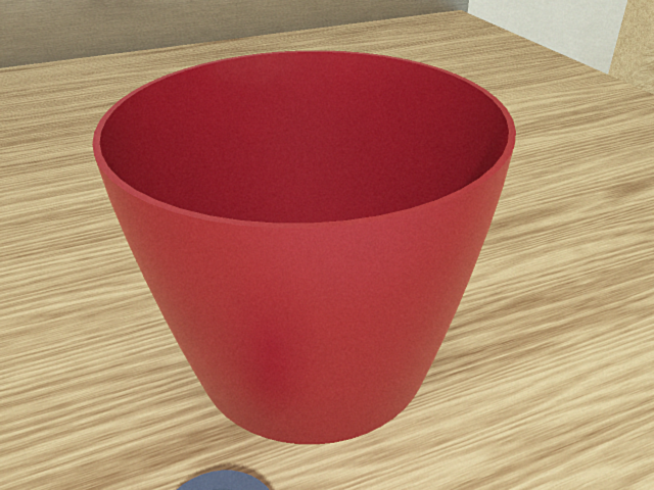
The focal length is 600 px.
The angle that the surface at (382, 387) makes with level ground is 78°.
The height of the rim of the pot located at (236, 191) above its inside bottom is 13 centimeters.
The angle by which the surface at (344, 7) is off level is 90°.
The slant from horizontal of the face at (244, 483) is 0°.
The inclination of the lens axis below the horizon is 35°.
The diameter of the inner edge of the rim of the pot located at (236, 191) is 17 centimeters.
